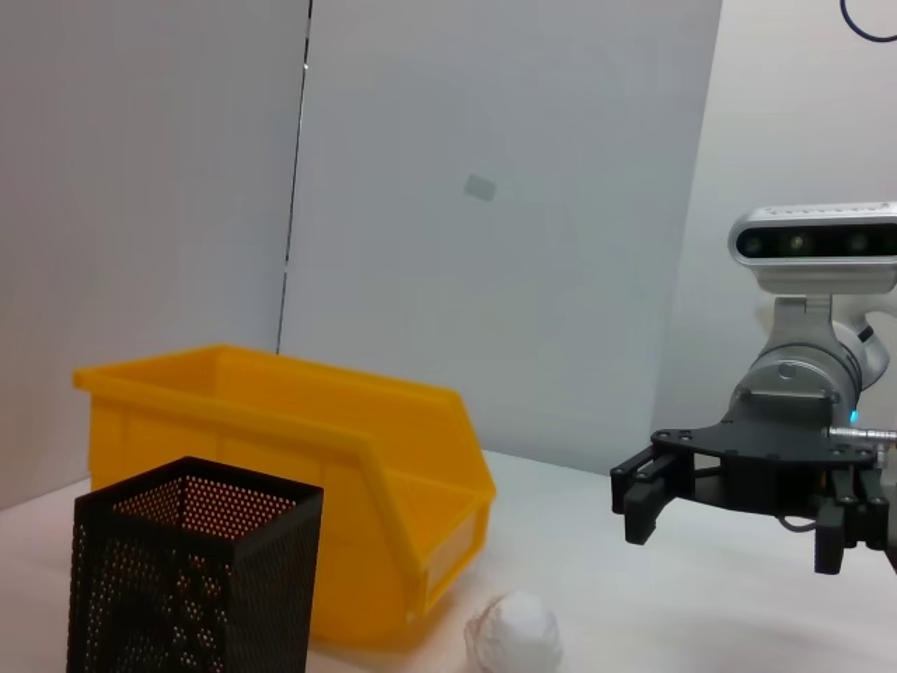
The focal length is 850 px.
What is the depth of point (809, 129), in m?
1.79
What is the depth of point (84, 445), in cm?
65.1
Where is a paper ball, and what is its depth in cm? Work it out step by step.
Location: (515, 635)
Edge pixels: (463, 631), (558, 631)
Span in pixels = 558 - 463 = 95 px
True span ≈ 5.0 cm
Depth = focal length · true span / span in pixels = 850 · 5.0 / 95 = 44.7 cm
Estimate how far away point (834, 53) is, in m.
1.76
